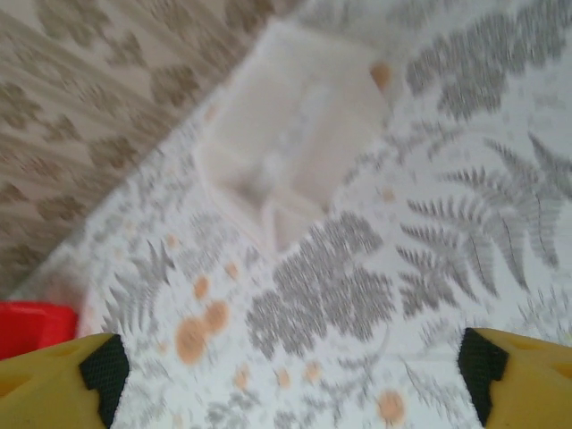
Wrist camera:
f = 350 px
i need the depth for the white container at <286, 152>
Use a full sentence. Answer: From the viewpoint of this photo, the white container at <286, 152> is 36 cm away.
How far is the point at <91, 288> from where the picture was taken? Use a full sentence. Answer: The camera is separated from the point at <91, 288> by 49 cm.
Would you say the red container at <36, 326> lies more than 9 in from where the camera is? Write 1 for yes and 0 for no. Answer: 1
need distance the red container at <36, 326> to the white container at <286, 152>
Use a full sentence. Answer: The red container at <36, 326> and the white container at <286, 152> are 41 cm apart.
